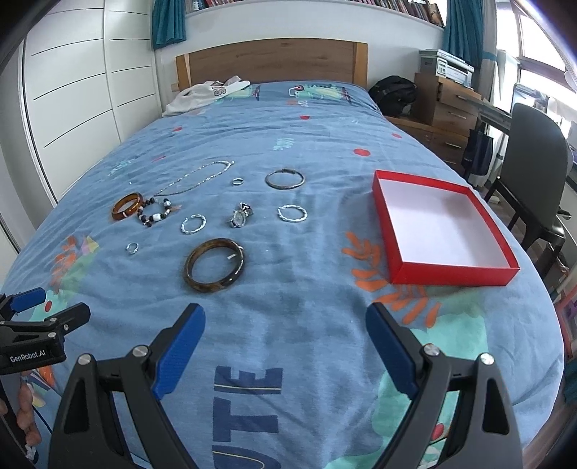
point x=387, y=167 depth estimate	43.9 cm
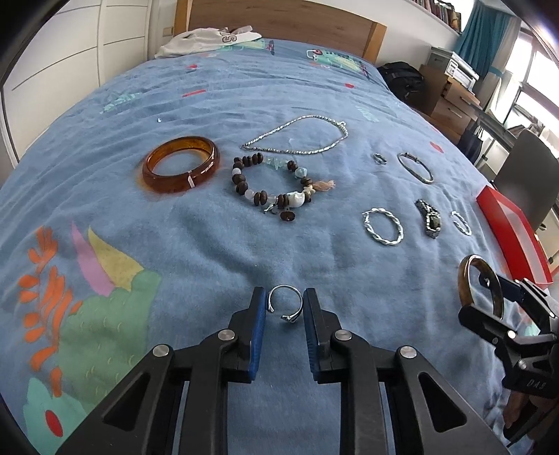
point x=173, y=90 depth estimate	30.6 cm
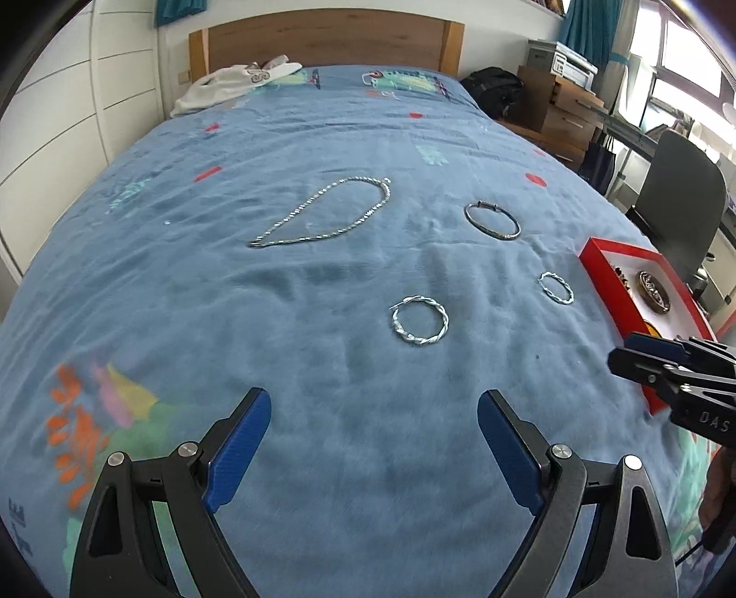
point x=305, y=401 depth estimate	15.8 cm
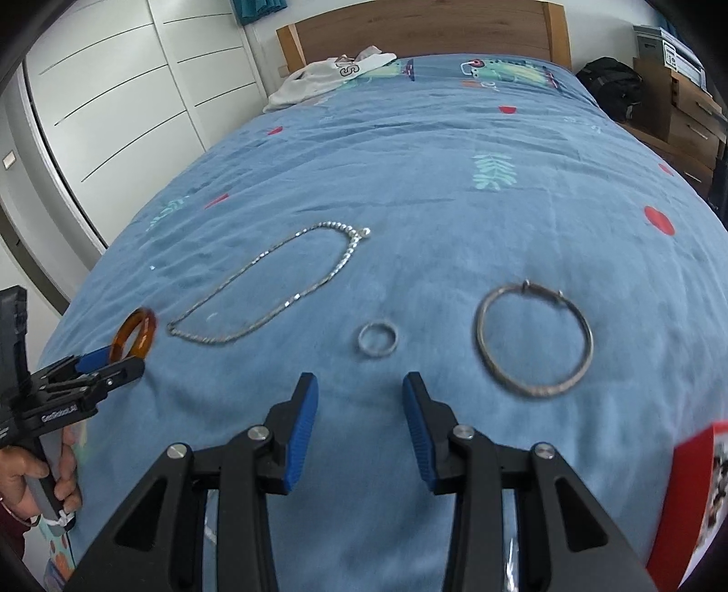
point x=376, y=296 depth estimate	16.3 cm
